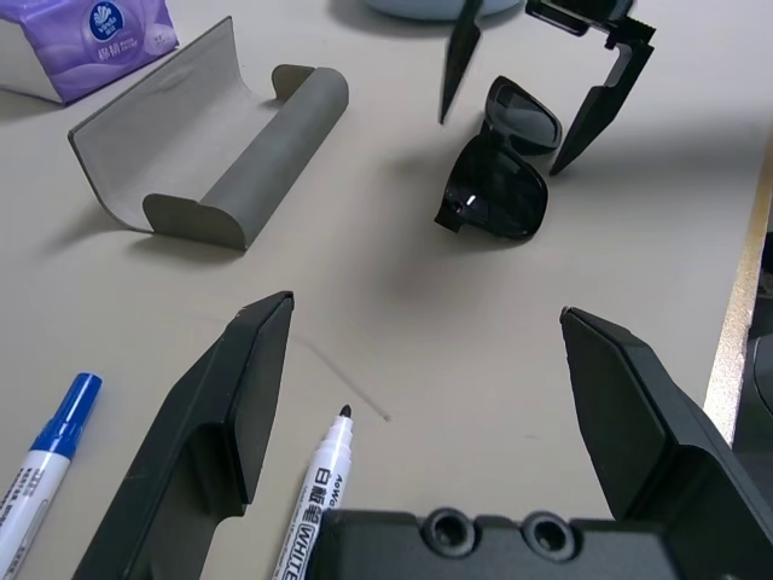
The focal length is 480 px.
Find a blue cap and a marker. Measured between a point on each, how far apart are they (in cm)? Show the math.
Blue cap: at (60, 435), depth: about 17.5 cm
Marker: at (25, 504), depth: about 15.9 cm
Gap across the image: about 1.9 cm
Depth gap = 17.5 - 15.9 = 1.6 cm
Distance = sqrt(gap across the image^2 + depth gap^2) = sqrt(1.9^2 + 1.6^2) = 2.5 cm
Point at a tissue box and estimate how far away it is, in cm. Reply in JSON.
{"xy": [63, 47], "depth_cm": 34.1}
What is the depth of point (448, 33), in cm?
42.8
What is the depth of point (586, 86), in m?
0.357
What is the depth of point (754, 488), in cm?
6.9
